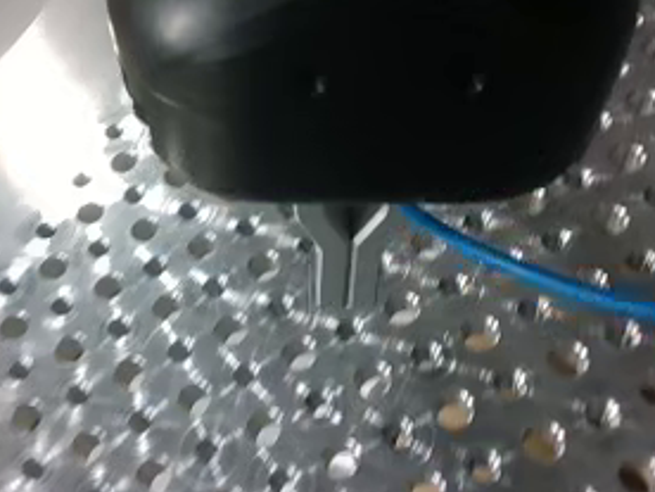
Where along the depth axis is pixel (x=269, y=276), counting from the camera (inches)? Just the number.
7.7
Q: distance between pixel (x=269, y=276) and pixel (x=592, y=238) (inches)? Just the number.
3.3
Which of these two is further from the camera: pixel (x=584, y=443), pixel (x=88, y=167)?
pixel (x=88, y=167)
Calculate the distance from pixel (x=13, y=410) to pixel (x=584, y=443). Report lengths in inches. Just the number.
5.6
Estimate how far from the lens pixel (x=13, y=410) is. Report lengths in inches. Just the number.
7.3
Camera distance of pixel (x=592, y=238) (inches)? Just the number.
7.3
